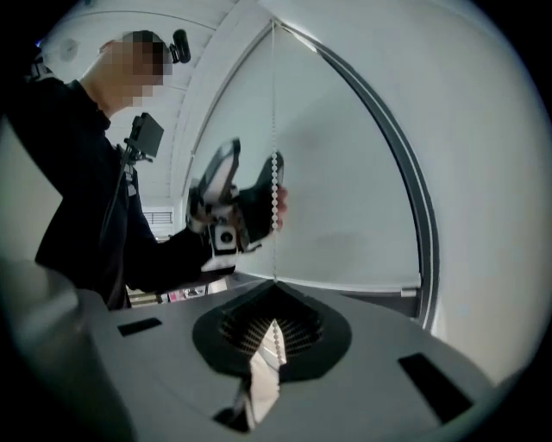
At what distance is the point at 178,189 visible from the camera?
2694 millimetres

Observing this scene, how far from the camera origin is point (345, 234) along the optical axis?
0.287 m

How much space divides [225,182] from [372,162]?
0.945 ft

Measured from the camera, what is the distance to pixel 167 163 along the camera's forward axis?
2.011 metres

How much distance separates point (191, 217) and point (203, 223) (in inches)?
0.77

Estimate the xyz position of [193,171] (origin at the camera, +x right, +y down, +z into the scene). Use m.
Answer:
(-1.195, -0.700, 1.644)

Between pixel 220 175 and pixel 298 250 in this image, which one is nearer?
pixel 220 175

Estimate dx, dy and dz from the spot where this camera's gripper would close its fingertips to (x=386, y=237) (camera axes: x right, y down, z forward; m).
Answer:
(0.234, -0.016, 0.114)

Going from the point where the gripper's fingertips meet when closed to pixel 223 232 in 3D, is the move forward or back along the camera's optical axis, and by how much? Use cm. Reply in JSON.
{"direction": "forward", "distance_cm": 5.3}

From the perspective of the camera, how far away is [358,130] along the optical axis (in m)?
0.239

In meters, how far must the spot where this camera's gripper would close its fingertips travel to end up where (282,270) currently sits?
0.365

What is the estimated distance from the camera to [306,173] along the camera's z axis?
35.4 cm

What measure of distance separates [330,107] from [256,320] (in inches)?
18.08

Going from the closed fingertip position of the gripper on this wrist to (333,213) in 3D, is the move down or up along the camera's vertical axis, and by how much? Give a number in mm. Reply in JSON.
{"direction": "up", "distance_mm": 68}

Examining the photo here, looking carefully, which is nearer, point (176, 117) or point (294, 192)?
point (294, 192)

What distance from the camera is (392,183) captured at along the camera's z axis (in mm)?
203

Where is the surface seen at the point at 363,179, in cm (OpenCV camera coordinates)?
(19.1, -8.9, 24.8)

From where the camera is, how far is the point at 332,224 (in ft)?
1.015

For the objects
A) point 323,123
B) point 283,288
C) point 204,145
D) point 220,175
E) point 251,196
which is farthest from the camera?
point 204,145

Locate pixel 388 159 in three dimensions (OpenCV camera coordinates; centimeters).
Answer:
(22.7, -12.2, 20.2)

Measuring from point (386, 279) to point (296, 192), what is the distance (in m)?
0.324

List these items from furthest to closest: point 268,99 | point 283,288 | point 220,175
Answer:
point 268,99 > point 220,175 > point 283,288

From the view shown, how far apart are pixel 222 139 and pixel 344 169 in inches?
36.12

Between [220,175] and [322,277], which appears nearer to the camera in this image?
[220,175]

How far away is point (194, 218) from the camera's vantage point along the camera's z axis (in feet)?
0.513

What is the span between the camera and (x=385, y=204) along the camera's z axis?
0.219 metres

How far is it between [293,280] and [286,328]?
0.355m
